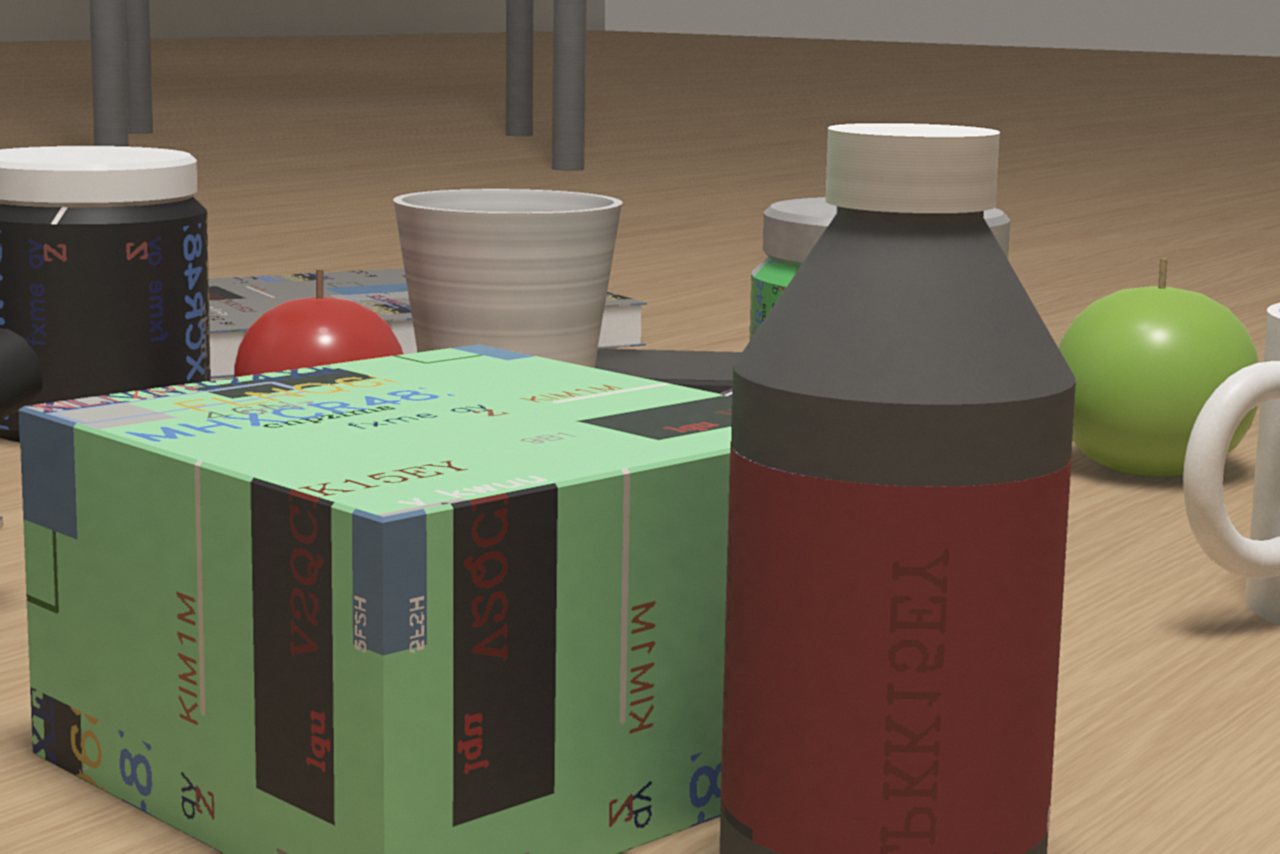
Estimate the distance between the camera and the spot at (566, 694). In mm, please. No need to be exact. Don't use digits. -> four hundred six millimetres
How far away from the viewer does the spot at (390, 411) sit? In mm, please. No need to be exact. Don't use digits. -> four hundred fifty-six millimetres
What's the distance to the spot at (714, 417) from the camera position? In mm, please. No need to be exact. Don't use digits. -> four hundred fifty-six millimetres
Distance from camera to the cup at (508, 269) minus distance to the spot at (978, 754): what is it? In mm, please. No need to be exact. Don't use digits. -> three hundred ninety-three millimetres
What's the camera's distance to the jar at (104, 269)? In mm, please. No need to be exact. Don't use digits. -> seven hundred fifty-two millimetres
